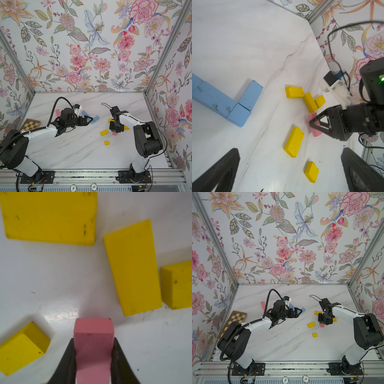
To grab the blue blocks seen at 192,88, do I steer left or right?
Answer: Left.
How far past the fingertips, in the pointing direction, is the blue blocks seen at 192,88? No need to be exact.
Answer: 9 cm.
gripper axis vs the yellow blocks seen at 293,141: inside 5 cm?
Answer: No.
